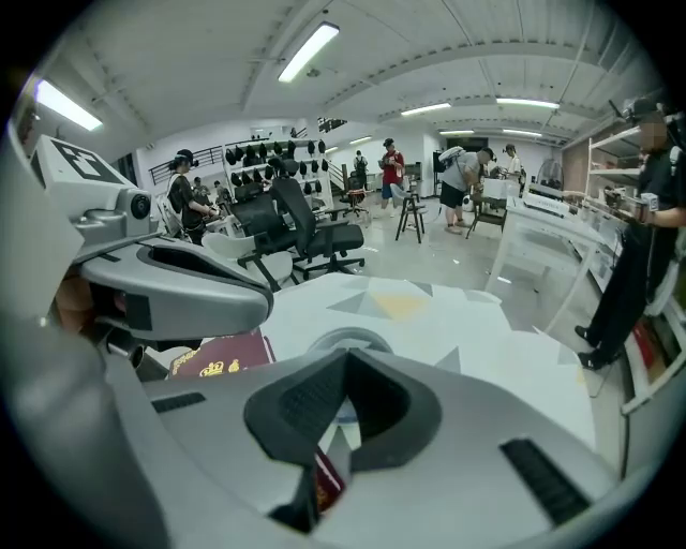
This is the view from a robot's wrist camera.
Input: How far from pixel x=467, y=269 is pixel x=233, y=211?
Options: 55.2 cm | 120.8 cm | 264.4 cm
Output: 264.4 cm
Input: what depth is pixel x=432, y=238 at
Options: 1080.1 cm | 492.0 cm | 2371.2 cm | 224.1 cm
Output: 224.1 cm
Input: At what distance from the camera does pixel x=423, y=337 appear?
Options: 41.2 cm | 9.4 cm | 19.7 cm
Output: 19.7 cm
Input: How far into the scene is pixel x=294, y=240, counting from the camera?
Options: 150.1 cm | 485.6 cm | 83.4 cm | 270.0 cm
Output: 150.1 cm
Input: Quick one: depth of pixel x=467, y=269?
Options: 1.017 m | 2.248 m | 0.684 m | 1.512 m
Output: 1.512 m
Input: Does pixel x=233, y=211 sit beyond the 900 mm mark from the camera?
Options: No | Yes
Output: Yes
